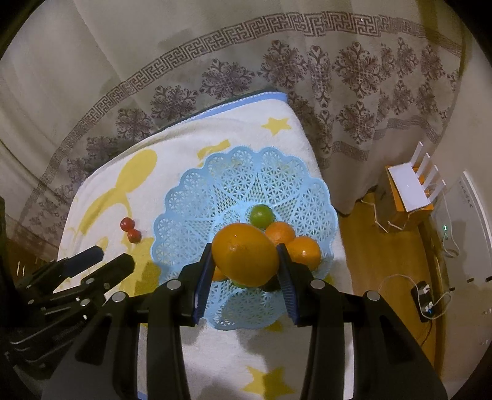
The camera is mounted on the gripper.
Comparing the pale blue lattice basket at (217,195) and the smooth orange at (243,252), the smaller distance from the camera belongs to the smooth orange.
The pale blue lattice basket at (217,195) and the smooth orange at (243,252) sit about 178 millimetres from each other.
Measured across, the smooth orange at (243,252) comes to 41 millimetres.
